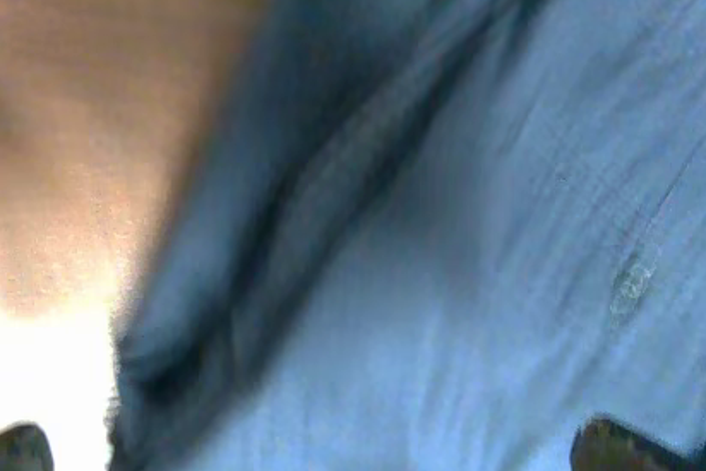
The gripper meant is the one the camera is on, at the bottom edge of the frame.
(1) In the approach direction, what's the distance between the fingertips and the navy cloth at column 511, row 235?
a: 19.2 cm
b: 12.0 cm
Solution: b
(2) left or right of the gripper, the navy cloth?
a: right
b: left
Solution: a
